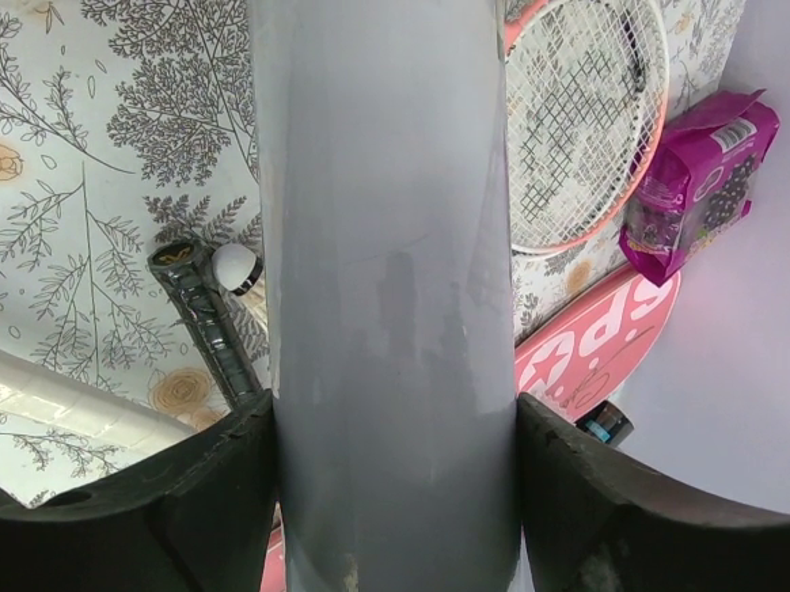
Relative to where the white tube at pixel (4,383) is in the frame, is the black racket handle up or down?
Up
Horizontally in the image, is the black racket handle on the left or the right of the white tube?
Right
